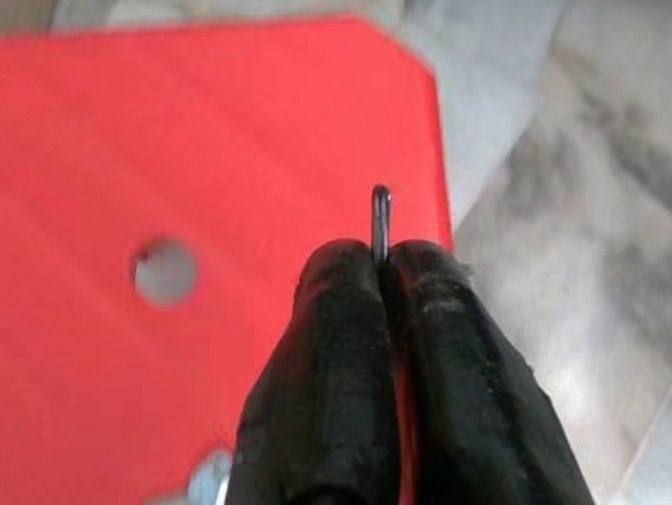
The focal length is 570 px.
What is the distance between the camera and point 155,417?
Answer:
Roughly 0.236 m
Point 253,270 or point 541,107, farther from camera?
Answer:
Point 541,107
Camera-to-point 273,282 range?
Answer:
Roughly 0.251 m
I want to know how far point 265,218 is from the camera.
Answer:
Roughly 0.259 m
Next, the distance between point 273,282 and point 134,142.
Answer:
Roughly 0.097 m
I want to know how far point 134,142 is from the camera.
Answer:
Roughly 0.272 m
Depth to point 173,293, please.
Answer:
Roughly 0.252 m
